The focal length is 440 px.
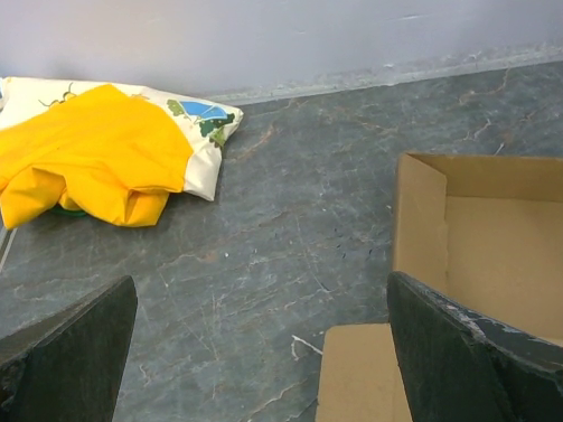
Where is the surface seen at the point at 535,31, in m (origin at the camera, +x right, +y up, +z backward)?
(0.341, 0.241, -0.607)

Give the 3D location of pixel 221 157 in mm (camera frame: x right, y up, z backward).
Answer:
(-78, 69, -564)

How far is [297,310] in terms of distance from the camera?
1.415 ft

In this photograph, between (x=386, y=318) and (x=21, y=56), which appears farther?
(x=21, y=56)

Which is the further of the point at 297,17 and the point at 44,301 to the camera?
the point at 297,17

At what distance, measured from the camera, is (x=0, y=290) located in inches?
19.19

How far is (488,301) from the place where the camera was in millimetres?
413

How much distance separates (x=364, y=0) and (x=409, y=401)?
542 mm

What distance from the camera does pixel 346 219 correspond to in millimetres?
495

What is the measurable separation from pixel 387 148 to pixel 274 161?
143 mm

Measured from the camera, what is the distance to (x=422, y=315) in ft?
0.375

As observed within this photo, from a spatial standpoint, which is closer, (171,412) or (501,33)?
(171,412)

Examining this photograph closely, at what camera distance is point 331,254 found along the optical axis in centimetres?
46.8

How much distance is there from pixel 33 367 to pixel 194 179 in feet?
1.419

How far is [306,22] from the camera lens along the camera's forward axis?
0.576 m

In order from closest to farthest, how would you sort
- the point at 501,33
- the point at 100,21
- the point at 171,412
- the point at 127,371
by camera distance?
the point at 171,412
the point at 127,371
the point at 100,21
the point at 501,33

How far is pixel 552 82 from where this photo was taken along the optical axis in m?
0.602

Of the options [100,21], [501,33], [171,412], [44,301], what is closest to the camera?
[171,412]

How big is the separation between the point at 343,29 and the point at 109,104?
1.050ft

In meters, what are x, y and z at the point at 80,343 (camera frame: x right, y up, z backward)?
(-0.048, -0.032, -0.101)

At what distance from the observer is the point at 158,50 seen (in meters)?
0.595

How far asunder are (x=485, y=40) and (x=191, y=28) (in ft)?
1.295

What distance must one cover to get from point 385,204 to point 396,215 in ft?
0.288
